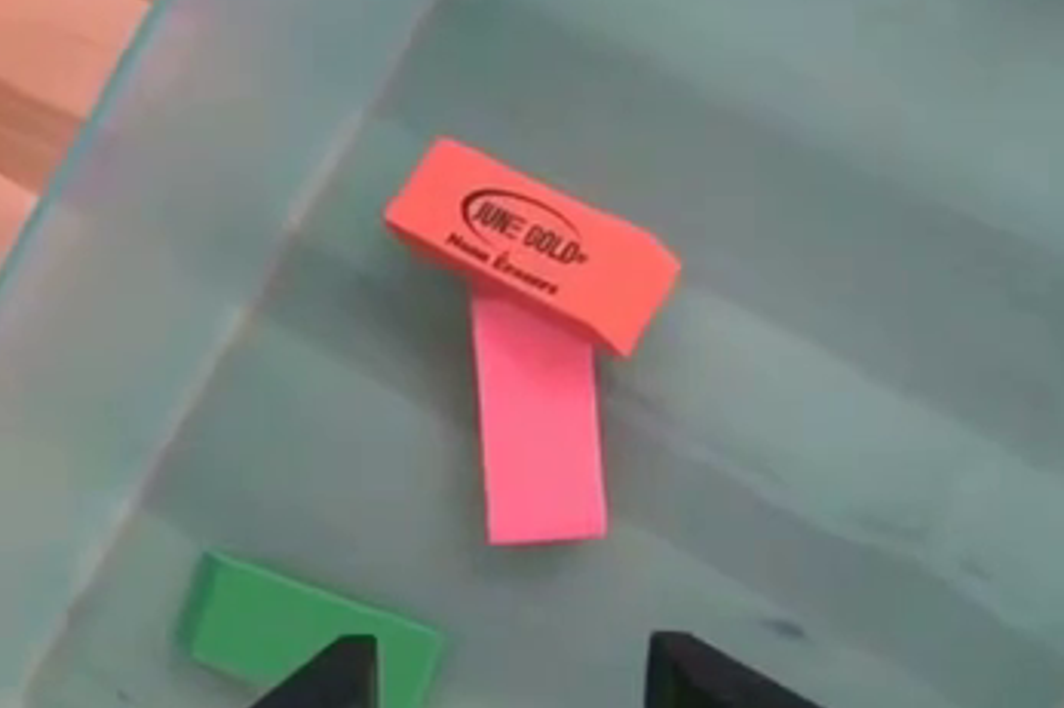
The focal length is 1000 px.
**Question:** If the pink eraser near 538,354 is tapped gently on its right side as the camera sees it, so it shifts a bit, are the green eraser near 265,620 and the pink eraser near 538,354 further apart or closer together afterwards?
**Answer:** Closer together

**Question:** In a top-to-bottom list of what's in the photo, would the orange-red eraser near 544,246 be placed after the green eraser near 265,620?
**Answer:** No

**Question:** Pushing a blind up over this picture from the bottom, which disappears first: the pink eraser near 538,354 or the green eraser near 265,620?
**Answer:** The green eraser

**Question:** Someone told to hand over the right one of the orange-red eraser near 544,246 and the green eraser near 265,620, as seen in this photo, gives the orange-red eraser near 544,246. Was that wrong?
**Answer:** No

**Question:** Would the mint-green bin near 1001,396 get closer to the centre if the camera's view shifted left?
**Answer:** No

